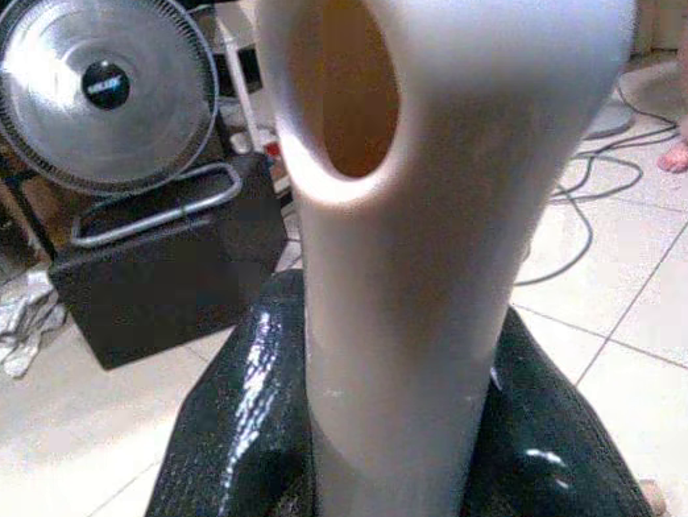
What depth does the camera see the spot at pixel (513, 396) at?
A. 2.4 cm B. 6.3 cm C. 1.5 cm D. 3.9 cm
B.
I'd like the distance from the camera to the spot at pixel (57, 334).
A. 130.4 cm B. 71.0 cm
A.
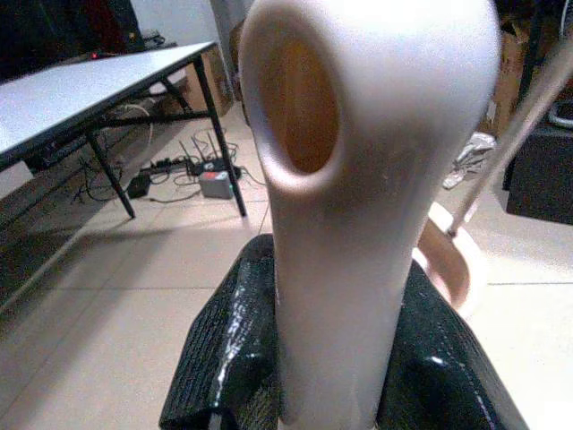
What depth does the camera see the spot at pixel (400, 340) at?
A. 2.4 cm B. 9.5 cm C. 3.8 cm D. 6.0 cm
D.
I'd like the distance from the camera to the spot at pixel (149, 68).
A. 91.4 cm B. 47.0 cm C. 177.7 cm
A.
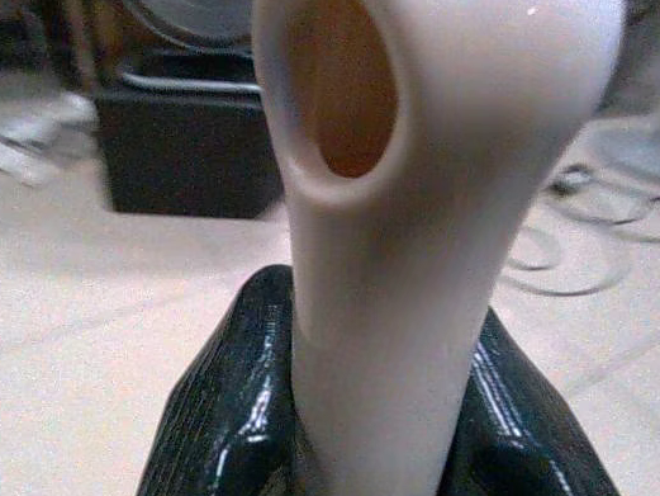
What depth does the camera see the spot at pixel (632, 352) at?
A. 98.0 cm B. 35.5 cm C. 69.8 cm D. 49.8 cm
A.
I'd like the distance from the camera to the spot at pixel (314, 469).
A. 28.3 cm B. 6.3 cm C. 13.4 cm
B.
